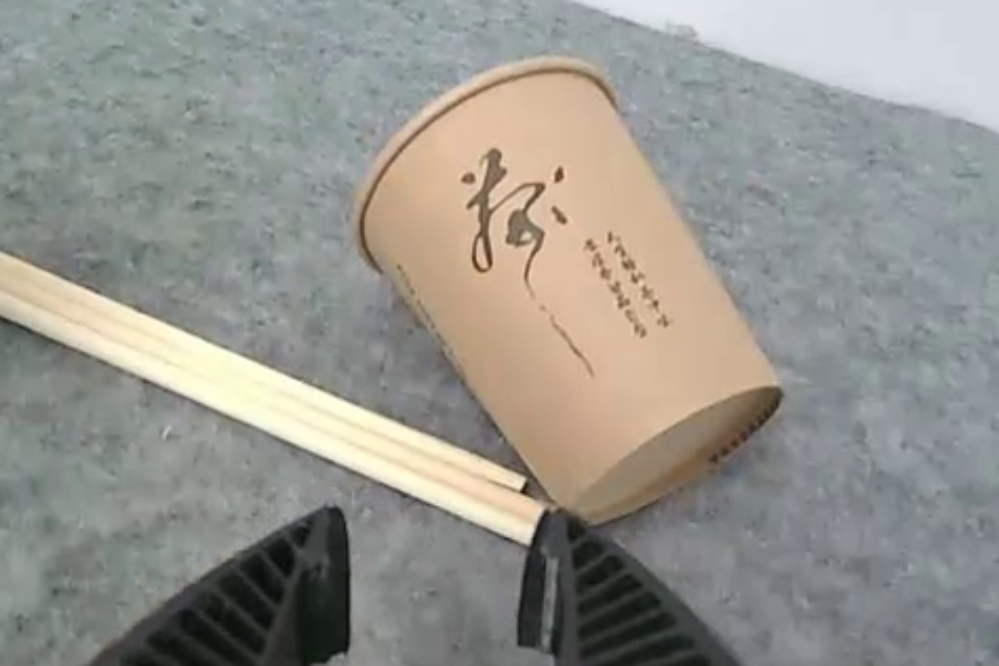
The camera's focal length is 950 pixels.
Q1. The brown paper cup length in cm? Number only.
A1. 10.2

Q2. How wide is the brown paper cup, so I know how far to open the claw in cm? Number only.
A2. 5.7

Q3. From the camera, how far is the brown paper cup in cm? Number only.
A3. 19.7

